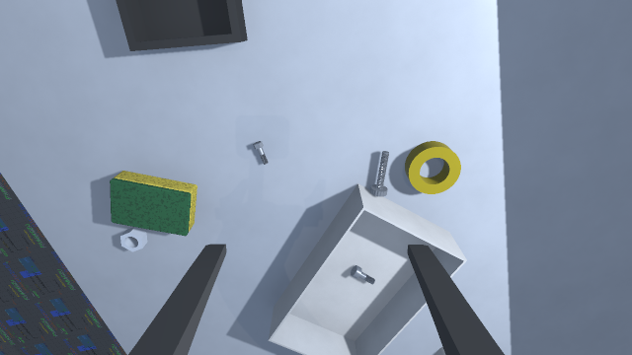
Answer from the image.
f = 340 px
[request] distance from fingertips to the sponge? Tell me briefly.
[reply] 307 mm from the fingertips.
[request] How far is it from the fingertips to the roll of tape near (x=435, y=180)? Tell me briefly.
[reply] Roughly 286 mm.
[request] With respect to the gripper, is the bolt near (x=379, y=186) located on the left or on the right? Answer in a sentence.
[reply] Pretty sure it's right.
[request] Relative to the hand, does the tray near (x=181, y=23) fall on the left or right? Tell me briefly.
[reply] Hmm, left.
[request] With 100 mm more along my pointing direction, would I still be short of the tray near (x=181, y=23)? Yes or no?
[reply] Yes.
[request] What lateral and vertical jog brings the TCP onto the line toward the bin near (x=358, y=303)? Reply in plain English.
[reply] 58 mm to the right and 266 mm down, then it's aligned.
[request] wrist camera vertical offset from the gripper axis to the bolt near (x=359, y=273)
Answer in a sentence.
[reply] Nudge it 203 mm down.
